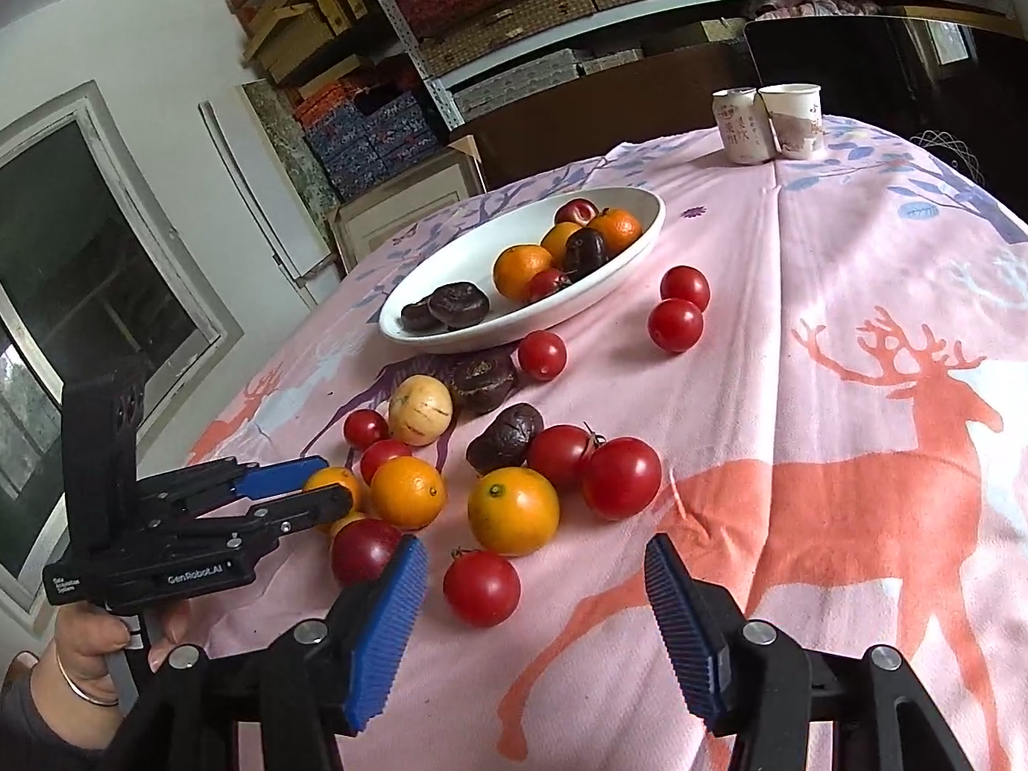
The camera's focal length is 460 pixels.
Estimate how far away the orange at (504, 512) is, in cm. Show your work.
True span ≈ 3.6 cm
Opposite edges: (468, 517), (560, 507)
Apparent span = sqrt((560 - 468)^2 + (517 - 507)^2) = 93 px
Depth = focal length * true span / apparent span = 460 * 3.6 / 93 = 17.8 cm
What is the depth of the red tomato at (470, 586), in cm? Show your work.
True span ≈ 2.9 cm
Opposite edges: (443, 577), (518, 602)
Apparent span = sqrt((518 - 443)^2 + (602 - 577)^2) = 79 px
Depth = focal length * true span / apparent span = 460 * 2.9 / 79 = 16.9 cm
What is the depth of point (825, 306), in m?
0.215
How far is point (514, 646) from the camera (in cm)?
15.4
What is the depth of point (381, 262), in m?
0.695
